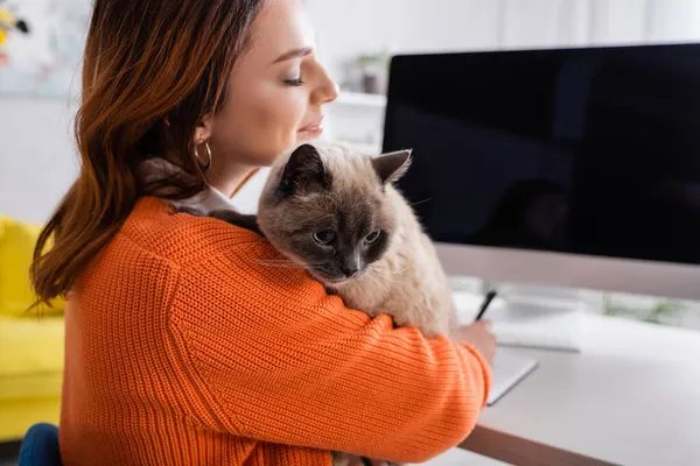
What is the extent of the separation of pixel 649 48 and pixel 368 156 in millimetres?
721

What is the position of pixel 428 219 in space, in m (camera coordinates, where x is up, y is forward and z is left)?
(0.04, 1.56, -0.21)

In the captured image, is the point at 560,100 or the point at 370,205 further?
the point at 560,100

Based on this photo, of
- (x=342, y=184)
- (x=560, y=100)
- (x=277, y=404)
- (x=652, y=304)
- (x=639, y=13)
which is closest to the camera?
(x=277, y=404)

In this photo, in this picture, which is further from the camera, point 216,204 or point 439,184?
point 439,184

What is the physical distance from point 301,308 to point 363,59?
3356 mm

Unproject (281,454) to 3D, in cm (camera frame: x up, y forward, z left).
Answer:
(-33, 86, 10)

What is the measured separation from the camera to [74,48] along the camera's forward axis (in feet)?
12.0

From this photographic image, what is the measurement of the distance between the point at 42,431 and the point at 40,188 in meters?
3.07

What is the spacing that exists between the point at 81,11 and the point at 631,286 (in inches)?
140

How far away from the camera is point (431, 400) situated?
2.88 feet

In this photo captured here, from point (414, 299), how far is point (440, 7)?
369cm

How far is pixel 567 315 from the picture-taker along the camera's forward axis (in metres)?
1.50

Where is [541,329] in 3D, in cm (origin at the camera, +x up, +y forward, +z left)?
(-23, 141, -46)

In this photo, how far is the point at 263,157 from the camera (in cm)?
107

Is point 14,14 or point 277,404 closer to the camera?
point 277,404

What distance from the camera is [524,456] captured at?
0.91m

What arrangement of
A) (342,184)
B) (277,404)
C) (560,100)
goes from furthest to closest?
(560,100) > (342,184) > (277,404)

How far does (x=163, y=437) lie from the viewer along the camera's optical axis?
79 cm

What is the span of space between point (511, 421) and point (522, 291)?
0.71 meters

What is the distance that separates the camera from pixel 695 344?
1.40m

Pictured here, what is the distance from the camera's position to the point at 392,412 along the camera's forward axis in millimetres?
865

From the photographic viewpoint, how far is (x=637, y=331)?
149 cm
